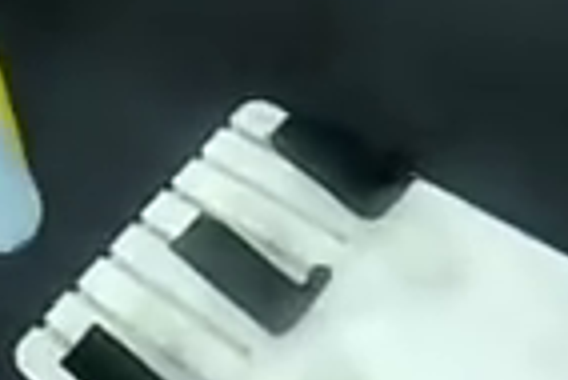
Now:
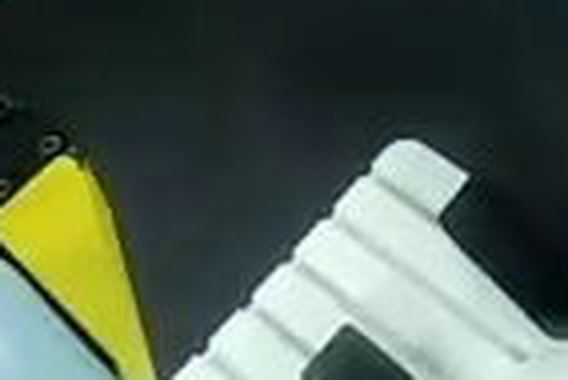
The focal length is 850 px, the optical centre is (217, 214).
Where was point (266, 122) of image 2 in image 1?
[156, 103]
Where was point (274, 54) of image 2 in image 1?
[163, 57]
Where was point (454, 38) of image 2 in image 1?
[299, 32]
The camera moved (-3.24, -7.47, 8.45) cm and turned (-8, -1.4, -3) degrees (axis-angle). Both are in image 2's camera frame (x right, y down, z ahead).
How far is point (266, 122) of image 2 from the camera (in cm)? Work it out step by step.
In image 1: (156, 103)
Lens distortion: small
Corrected for the turn = (156, 103) rotated by (8, 1.4, 3) degrees = (185, -23)
Parallax in y = -23 - 122 = -145 px
Pixels from centre = -23 - 214 = -237 px
Depth = (focal length · move down - pixels from centre · move ahead) / parallax = (850 · (-7.47) - (-237) · 8.45) / (-145) = (-6349.5 - (-2002.65)) / (-145) = -4346.85 / (-145) = 30.0 cm
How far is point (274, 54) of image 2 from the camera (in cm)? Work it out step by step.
In image 1: (163, 57)
Lens distortion: small
Corrected for the turn = (163, 57) rotated by (8, 1.4, 3) degrees = (194, -72)
Parallax in y = -72 - 54 = -126 px
Pixels from centre = -72 - 214 = -286 px
Depth = (focal length · move down - pixels from centre · move ahead) / parallax = (850 · (-7.47) - (-286) · 8.45) / (-126) = (-6349.5 - (-2416.7)) / (-126) = -3932.8 / (-126) = 31.2 cm
